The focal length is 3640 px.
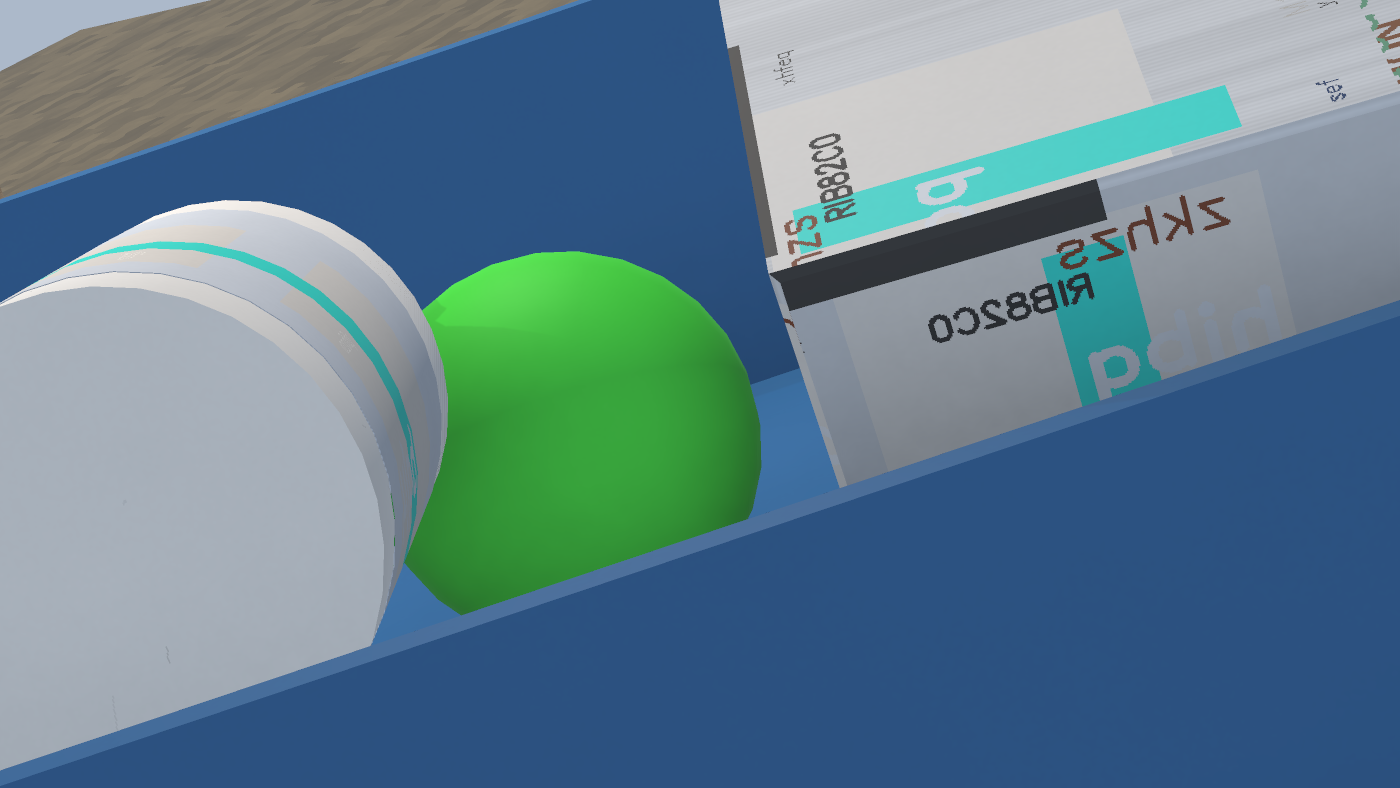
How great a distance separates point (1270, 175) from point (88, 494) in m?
0.123

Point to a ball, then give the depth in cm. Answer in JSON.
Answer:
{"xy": [578, 426], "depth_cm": 49.7}

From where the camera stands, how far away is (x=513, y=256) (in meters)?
0.618

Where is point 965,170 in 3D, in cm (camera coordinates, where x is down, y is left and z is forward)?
(-2.0, -2.4, 33.1)

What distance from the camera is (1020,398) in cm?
33.6

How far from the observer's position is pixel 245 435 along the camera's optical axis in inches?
14.36

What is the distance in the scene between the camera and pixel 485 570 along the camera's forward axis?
1.654 feet

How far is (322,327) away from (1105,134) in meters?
0.102

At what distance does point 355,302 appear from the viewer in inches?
16.81

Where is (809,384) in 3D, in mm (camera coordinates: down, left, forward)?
(-1, -10, 333)

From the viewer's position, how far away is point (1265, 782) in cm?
33.0

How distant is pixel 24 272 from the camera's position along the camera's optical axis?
0.615 meters

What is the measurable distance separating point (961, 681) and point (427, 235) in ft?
0.993

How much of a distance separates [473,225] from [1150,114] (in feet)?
0.974

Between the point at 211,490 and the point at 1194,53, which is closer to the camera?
the point at 1194,53

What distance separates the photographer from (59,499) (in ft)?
1.199

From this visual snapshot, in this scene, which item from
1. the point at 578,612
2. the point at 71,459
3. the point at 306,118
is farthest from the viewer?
the point at 306,118

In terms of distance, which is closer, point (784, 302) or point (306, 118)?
point (784, 302)
